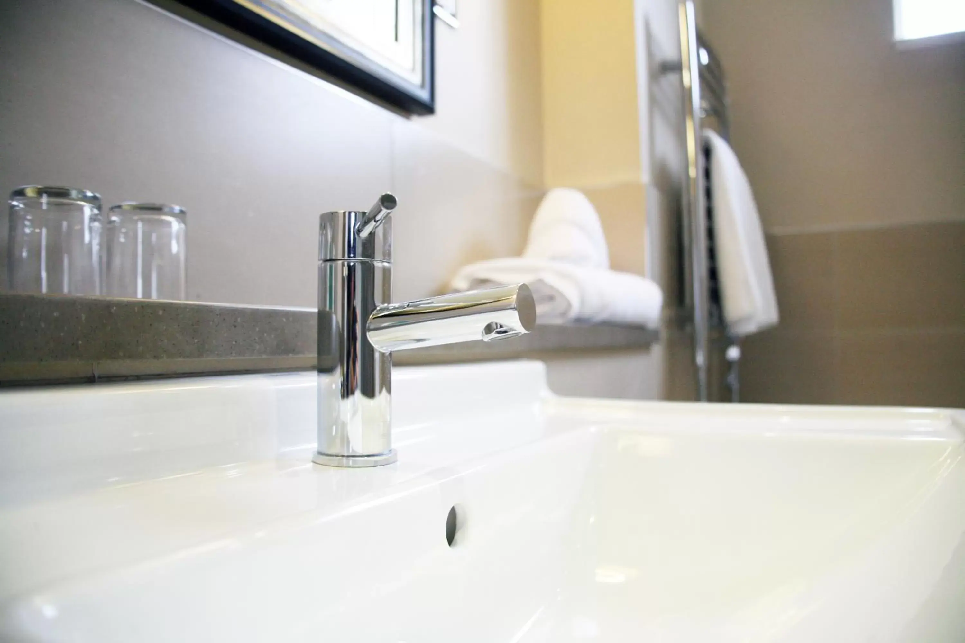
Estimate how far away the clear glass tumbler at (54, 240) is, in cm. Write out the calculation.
Endpoints: (54, 186), (54, 294)
True size ≈ 7.2 cm
Size in pixels = 294 - 186 = 108 px
Focal length ≈ 670 px
Depth = focal length * true size / size in pixels = 670 * 7.2 / 108 = 44.7 cm
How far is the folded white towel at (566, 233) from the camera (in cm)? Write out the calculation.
Endpoints: (522, 254), (608, 254)
True size ≈ 14.5 cm
Size in pixels = 608 - 522 = 86 px
Depth = focal length * true size / size in pixels = 670 * 14.5 / 86 = 113.0 cm
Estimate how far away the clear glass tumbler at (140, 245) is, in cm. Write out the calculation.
Endpoints: (145, 203), (145, 299)
True size ≈ 7.2 cm
Size in pixels = 299 - 203 = 96 px
Depth = focal length * true size / size in pixels = 670 * 7.2 / 96 = 50.2 cm
